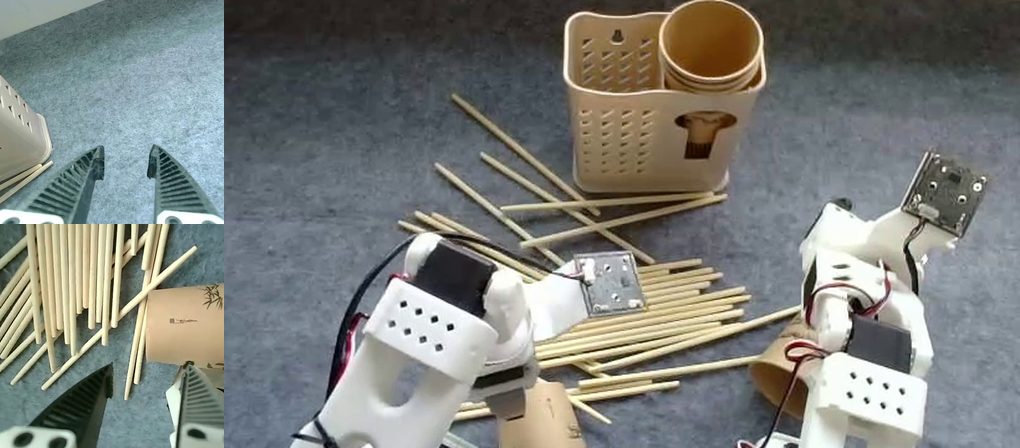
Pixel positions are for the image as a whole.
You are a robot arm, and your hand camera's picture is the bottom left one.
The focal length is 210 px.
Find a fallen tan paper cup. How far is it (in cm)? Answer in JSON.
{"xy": [202, 327], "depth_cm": 13.7}
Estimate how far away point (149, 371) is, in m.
0.214
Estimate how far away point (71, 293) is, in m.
0.174
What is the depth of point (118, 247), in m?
0.158
